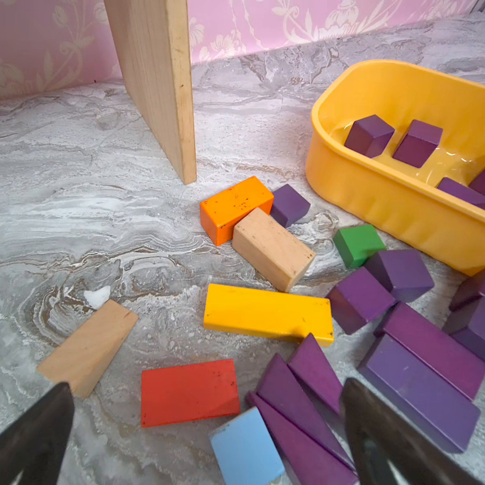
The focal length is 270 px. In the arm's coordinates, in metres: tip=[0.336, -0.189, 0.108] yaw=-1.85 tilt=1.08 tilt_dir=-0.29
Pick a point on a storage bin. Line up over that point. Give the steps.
Storage bin: pixel (368, 219)
Going straight down, the gripper lands at: (206, 413)
Error right in the image: about 0.144 m
Error up in the image: about 0.138 m
Image right, in the arm's axes = (cos(yaw), sin(yaw)) = (cos(-1.85), sin(-1.85)) = (-0.276, -0.961)
Image up, in the arm's axes = (-sin(yaw), cos(yaw)) = (0.961, -0.276)
Move = error right * image right + error up * image up = 0.144 * (-0.276, -0.961) + 0.138 * (0.961, -0.276) = (0.093, -0.176) m
New position = tip + move = (0.336, -0.189) + (0.093, -0.176) = (0.429, -0.365) m
Distance to move = sqrt(0.093^2 + (-0.176)^2) = 0.199 m
Lined up already (within 0.02 m)? 0.199 >= 0.02, so no
